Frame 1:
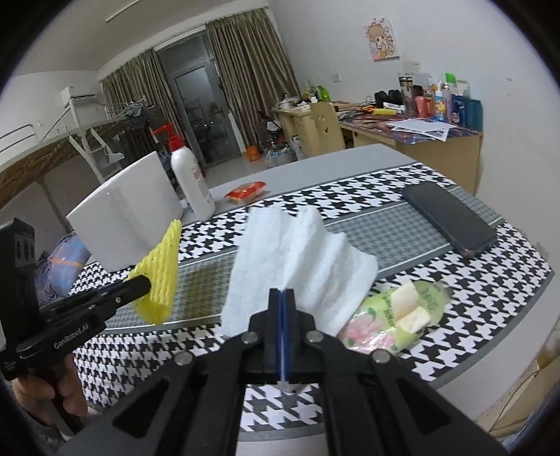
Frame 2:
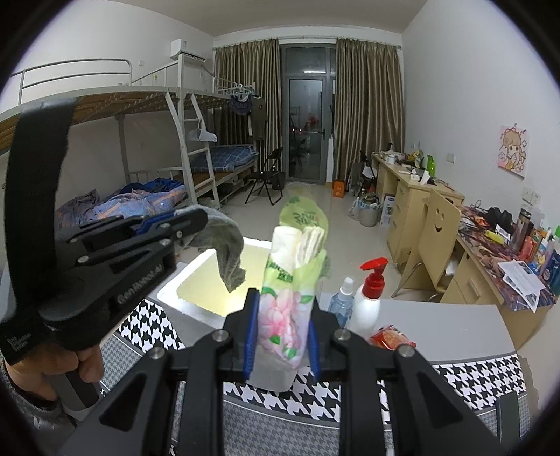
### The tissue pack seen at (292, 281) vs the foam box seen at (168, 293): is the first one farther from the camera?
No.

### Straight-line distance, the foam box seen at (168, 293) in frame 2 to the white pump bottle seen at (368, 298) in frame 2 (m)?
0.252

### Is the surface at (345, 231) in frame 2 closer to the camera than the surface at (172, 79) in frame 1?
Yes.

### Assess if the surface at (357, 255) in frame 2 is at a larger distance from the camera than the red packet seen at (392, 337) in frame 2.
Yes.

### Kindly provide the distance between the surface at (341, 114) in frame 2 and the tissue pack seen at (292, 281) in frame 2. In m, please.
3.646

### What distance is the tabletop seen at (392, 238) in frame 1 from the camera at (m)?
0.237

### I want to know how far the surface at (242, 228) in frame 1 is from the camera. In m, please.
0.344

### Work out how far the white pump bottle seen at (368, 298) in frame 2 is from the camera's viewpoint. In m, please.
0.252

